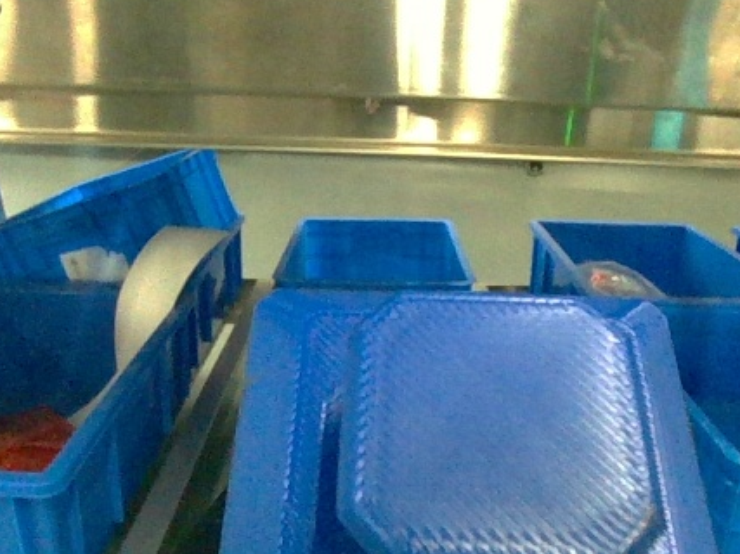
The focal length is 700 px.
The z-distance from the camera to point (25, 404) is 101 centimetres.
The z-distance from the camera to point (473, 400) is 6 centimetres.
The z-distance from the camera to point (181, 180) is 113 centimetres.
The z-distance from the camera to point (90, 295) is 102 centimetres.
The z-distance from the camera to point (512, 371) is 6 centimetres.
The z-distance from the camera to point (531, 350) is 7 centimetres.
